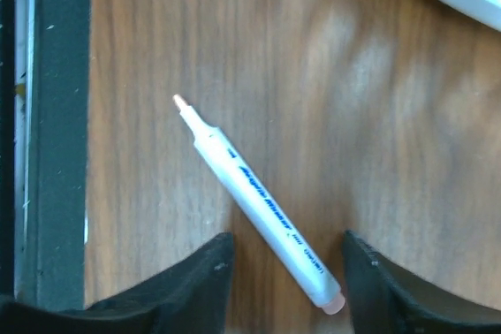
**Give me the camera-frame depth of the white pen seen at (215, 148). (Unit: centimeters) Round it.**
15cm

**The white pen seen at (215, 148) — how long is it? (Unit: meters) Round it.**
0.12m

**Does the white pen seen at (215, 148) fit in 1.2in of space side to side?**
yes

